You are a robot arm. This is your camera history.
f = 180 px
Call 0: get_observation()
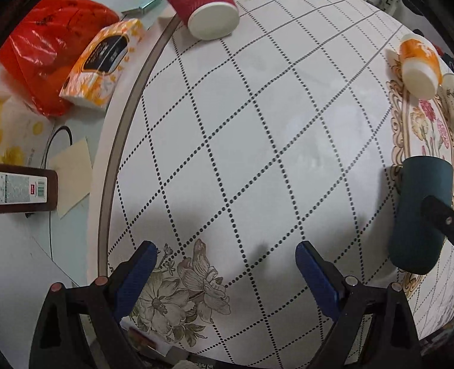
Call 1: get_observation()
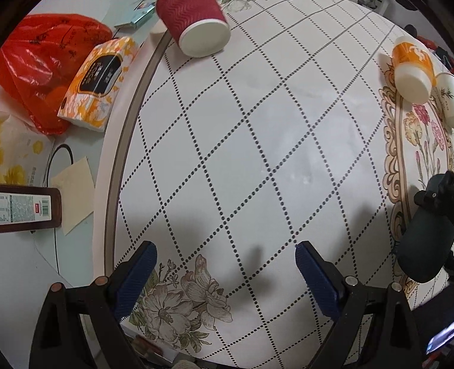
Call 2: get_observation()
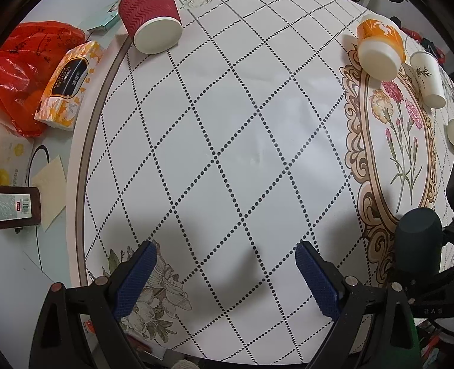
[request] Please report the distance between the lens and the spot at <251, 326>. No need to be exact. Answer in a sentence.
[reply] The spot at <251, 326> is at a depth of 0.15m.
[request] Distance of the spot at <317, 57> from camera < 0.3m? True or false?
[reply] true
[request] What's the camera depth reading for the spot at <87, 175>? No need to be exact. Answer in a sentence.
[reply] Relative to the camera, the spot at <87, 175> sits at a depth of 0.18m.
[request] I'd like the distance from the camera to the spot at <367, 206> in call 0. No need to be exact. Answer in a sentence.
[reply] Along the camera's viewing axis, the spot at <367, 206> in call 0 is 0.14m out.
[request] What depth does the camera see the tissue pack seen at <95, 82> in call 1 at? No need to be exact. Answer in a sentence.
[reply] From the lens, the tissue pack seen at <95, 82> in call 1 is about 0.15m away.
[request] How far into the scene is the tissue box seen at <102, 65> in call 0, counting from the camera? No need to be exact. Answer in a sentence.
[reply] Relative to the camera, the tissue box seen at <102, 65> in call 0 sits at a depth of 0.14m.
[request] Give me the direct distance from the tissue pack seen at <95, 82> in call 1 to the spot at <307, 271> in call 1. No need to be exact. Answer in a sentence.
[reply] The straight-line distance between the tissue pack seen at <95, 82> in call 1 and the spot at <307, 271> in call 1 is 0.28m.
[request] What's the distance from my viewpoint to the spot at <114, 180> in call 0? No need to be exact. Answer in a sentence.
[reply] The camera sees the spot at <114, 180> in call 0 at a depth of 0.18m.
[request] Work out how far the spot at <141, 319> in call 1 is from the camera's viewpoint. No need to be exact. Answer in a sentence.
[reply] The distance between the lens and the spot at <141, 319> in call 1 is 0.17m.
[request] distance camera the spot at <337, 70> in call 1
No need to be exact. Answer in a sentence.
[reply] The picture puts the spot at <337, 70> in call 1 at a depth of 0.16m.
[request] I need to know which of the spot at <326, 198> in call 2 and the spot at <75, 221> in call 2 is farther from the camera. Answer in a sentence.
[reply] Of the spot at <326, 198> in call 2 and the spot at <75, 221> in call 2, the one with the larger depth is the spot at <75, 221> in call 2.
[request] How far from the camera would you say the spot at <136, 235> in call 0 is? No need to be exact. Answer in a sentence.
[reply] The camera sees the spot at <136, 235> in call 0 at a depth of 0.17m.
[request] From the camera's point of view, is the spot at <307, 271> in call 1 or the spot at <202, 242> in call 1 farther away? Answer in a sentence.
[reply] Of the spot at <202, 242> in call 1 and the spot at <307, 271> in call 1, the more remote from the camera is the spot at <202, 242> in call 1.
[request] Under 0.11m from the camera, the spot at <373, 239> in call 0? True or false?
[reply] false
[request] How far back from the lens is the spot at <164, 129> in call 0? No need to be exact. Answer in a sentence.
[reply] The depth of the spot at <164, 129> in call 0 is 0.17m.
